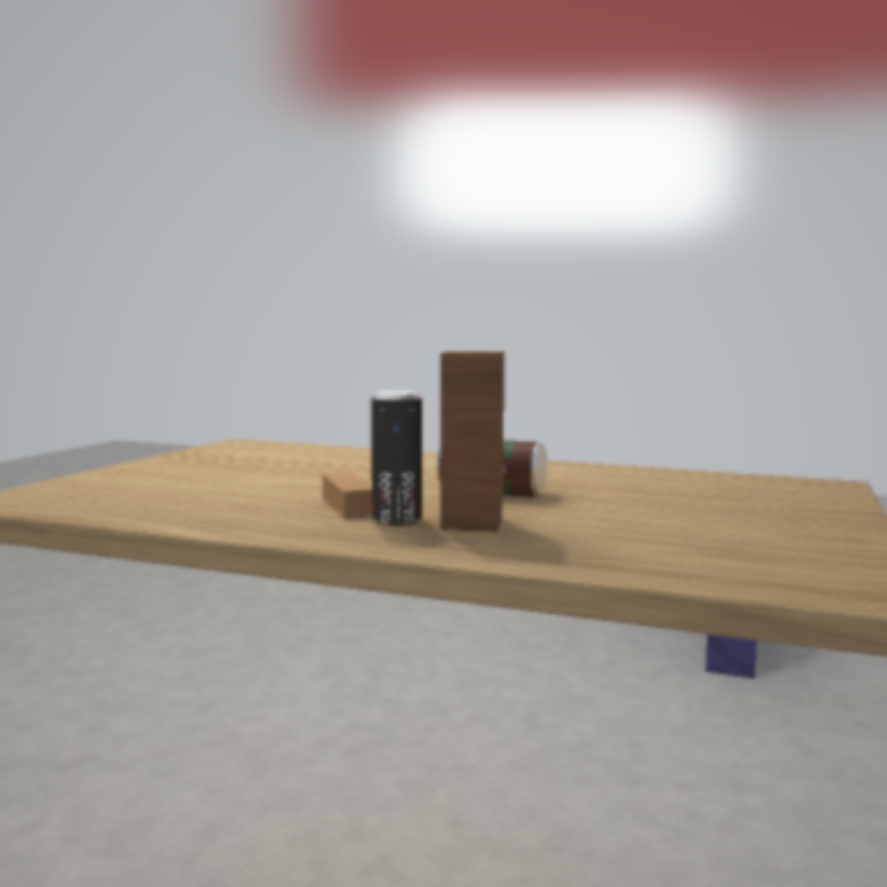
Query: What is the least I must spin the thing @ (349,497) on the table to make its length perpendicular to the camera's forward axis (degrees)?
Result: 69
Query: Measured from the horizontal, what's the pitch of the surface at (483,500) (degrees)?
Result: 90
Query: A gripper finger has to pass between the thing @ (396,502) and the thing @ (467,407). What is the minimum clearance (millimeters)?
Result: 22
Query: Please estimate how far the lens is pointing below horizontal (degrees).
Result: 9
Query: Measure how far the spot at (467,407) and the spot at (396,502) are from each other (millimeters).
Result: 121
